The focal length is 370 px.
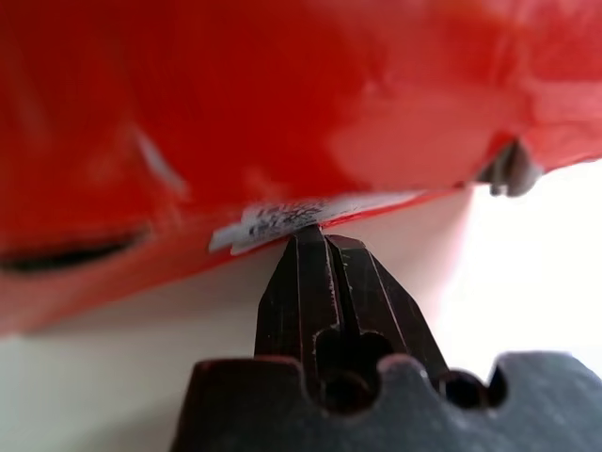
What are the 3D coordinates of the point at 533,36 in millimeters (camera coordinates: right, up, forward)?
(62, 49, 95)

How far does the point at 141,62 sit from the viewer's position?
0.062 meters

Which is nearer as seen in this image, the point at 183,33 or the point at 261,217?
the point at 183,33

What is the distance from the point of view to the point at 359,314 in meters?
0.065

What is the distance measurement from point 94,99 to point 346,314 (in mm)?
57

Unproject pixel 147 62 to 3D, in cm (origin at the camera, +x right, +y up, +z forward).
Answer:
(-2.5, 2.8, 6.3)

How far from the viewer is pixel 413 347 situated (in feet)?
0.199

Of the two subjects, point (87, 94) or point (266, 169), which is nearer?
point (87, 94)

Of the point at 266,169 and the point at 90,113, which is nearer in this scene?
the point at 90,113

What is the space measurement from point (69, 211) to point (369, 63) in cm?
6.9

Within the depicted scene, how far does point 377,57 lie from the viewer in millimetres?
85

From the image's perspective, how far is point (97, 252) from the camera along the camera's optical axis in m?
0.073

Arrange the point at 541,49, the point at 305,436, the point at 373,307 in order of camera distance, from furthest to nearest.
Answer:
the point at 541,49, the point at 373,307, the point at 305,436

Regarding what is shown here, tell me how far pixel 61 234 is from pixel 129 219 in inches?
0.45

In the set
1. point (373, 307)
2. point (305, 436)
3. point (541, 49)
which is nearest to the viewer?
point (305, 436)

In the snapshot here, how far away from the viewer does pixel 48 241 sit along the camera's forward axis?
67 mm

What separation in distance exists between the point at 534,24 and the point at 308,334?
0.097 metres

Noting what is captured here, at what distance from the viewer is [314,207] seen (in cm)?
9.1

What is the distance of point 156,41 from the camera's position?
0.062m

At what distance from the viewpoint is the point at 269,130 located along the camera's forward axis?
84 mm

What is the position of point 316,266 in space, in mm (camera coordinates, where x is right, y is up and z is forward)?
(4, -8, 76)

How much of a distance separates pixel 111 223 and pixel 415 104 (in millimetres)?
76
